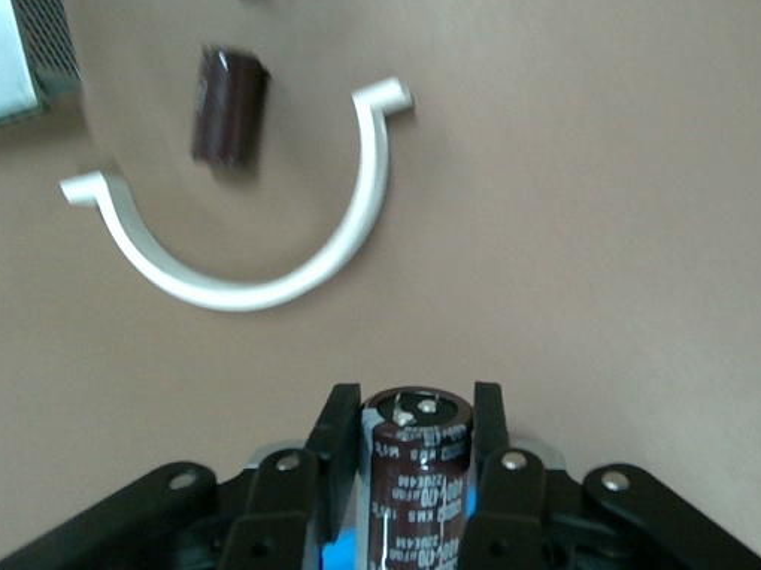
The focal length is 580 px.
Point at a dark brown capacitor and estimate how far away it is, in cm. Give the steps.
Position in the image: (412, 478)
Edge pixels: (363, 476), (467, 481)
Span in pixels = sqrt((467 - 363)^2 + (481 - 476)^2) = 104 px
Real span: about 2.6 cm
Distance from the camera = focal length * real span / span in pixels = 580 * 2.6 / 104 = 14.5 cm
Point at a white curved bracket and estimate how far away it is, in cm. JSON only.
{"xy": [246, 296], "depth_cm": 30.8}
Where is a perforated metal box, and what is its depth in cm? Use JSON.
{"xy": [6, 18], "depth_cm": 30.1}
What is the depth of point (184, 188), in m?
0.331
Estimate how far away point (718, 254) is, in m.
0.300
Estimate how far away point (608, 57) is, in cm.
30.2
